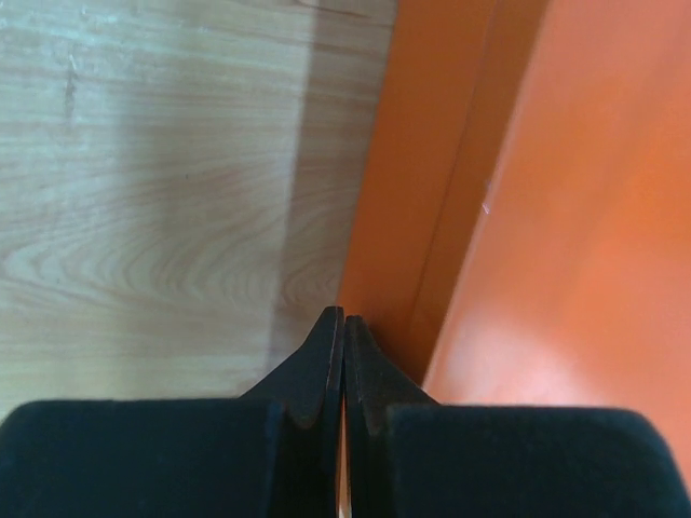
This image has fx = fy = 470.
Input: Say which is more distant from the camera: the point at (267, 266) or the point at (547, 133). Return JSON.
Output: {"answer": "point at (267, 266)"}
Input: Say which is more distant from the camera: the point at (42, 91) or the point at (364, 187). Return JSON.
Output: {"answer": "point at (364, 187)"}
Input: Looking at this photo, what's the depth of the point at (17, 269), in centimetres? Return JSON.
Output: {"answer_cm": 13.7}
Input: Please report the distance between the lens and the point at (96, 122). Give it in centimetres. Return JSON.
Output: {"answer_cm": 12.6}
